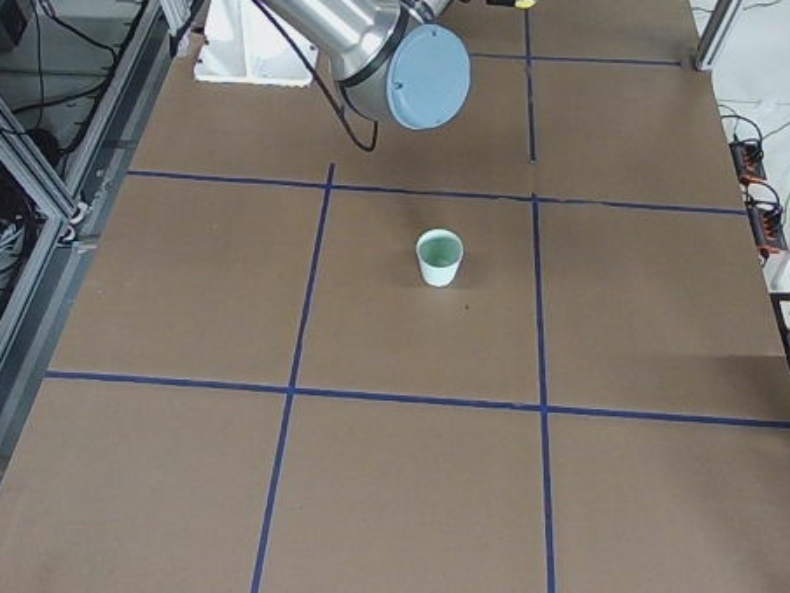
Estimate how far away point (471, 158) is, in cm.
129.5
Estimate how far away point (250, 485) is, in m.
0.942
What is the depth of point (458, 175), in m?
1.267
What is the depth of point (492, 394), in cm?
101.6
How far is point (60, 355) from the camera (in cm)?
105.3
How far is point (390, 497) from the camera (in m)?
0.932
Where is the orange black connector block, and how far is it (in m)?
(764, 207), 1.295 m
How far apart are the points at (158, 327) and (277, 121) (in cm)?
48.6
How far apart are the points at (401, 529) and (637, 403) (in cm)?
40.9
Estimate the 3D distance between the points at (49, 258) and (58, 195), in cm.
20.8
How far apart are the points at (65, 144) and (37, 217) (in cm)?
31.4
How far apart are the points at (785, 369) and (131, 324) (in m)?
1.079
